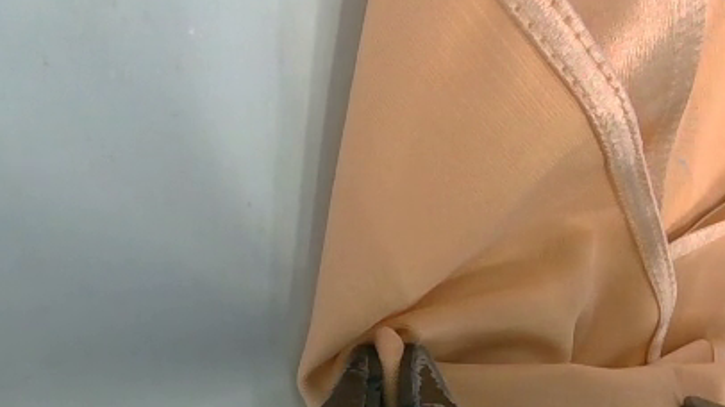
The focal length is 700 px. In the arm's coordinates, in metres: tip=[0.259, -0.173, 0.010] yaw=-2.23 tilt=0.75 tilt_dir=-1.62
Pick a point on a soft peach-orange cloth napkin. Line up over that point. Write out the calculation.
Soft peach-orange cloth napkin: at (645, 75)
Spot straight below the gripper: (372, 348)
Offset right in the picture ~ 0.073 m
Offset up in the picture ~ 0.051 m
Picture right, in the arm's axes = (cos(yaw), sin(yaw)) = (cos(-2.23), sin(-2.23)) = (-0.612, -0.790)
Picture up, in the arm's axes = (-sin(yaw), cos(yaw)) = (0.790, -0.612)
Move = offset right * picture right + offset up * picture up = 0.073 * (-0.612, -0.790) + 0.051 * (0.790, -0.612) = (-0.004, -0.089) m
New position = tip + move = (0.259, -0.173) + (-0.004, -0.089) = (0.255, -0.262) m
Distance to move = sqrt((-0.004)**2 + (-0.089)**2) = 0.089 m
Already lined up (within 0.02 m)? 0.089 >= 0.02, so no
